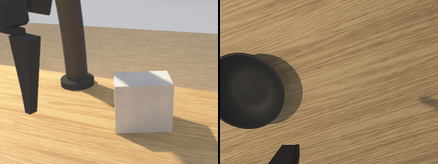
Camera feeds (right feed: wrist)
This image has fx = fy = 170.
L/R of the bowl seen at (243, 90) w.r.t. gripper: left
